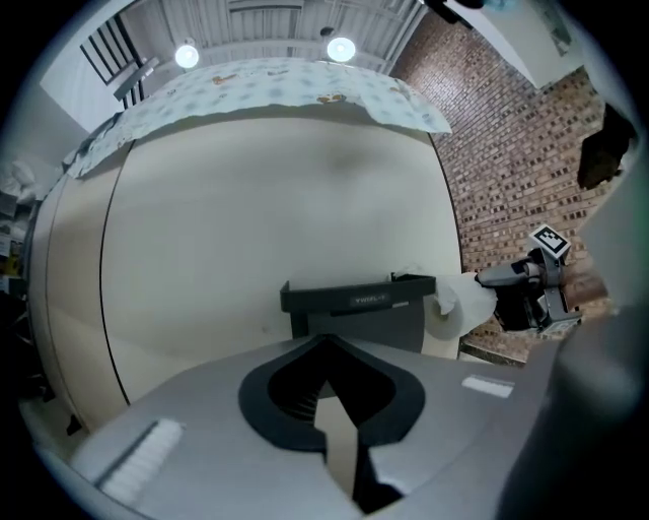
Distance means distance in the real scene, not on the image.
Question: Calculate the distance from the spot at [254, 328] to the spot at [340, 261].
Answer: 163 mm

Question: camera to the spot at [340, 261] distance pls
Answer: 232 mm

Question: depth of the spot at [340, 208]
Answer: 242 mm

Question: Is the spot at [369, 154] further back in the scene than the spot at [210, 342]? Return a boolean.
Answer: true

Question: What's the z-distance of the spot at [437, 247] from the camera?
Answer: 270 mm

Question: Find the distance between the spot at [254, 328] and the camera.
Answer: 201 mm

Question: From the camera, how far is the spot at [221, 327]?
Answer: 194 mm

